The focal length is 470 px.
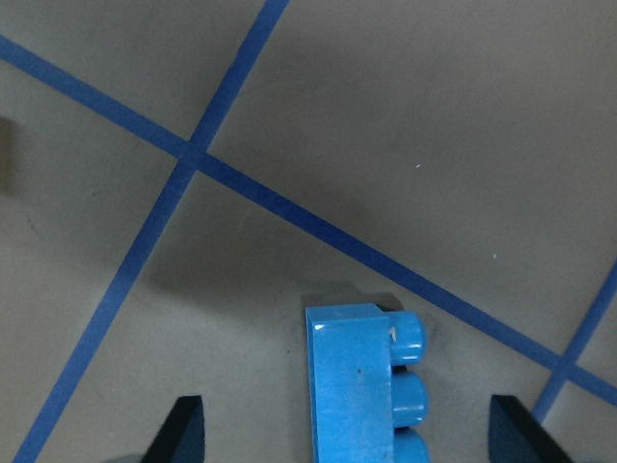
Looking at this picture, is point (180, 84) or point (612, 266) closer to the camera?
point (180, 84)

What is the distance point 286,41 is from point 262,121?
41 mm

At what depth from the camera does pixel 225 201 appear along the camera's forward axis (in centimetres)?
23.7

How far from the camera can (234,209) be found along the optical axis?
238 mm

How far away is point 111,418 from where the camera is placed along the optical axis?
239 mm

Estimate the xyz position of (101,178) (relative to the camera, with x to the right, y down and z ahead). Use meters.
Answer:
(-0.101, -0.026, 0.231)

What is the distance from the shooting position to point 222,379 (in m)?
0.244

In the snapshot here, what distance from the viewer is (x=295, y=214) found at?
241 mm

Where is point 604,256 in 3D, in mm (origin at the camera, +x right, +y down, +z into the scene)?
(165, 14, 261)

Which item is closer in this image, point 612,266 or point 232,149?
point 232,149

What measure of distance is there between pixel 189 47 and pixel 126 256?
0.354ft

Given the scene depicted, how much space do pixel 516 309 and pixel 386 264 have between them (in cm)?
7.8

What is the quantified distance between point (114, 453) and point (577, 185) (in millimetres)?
284

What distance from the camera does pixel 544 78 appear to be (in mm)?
251

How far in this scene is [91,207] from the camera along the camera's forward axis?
0.231m

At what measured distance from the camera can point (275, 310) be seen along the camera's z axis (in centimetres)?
24.4

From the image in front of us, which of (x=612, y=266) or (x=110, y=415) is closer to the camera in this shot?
(x=110, y=415)

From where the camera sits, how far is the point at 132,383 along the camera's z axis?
0.239 metres

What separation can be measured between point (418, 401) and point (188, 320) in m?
0.122

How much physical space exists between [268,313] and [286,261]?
0.028m

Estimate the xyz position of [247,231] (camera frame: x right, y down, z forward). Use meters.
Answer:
(-0.031, 0.000, 0.240)
